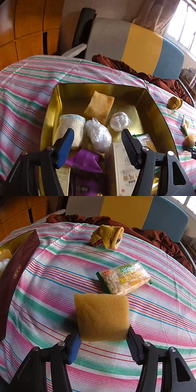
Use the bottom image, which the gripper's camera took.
Operator: The sponge at pixel (101, 316) — how wide is it in reality?
Robot: I'd estimate 5.9 cm.
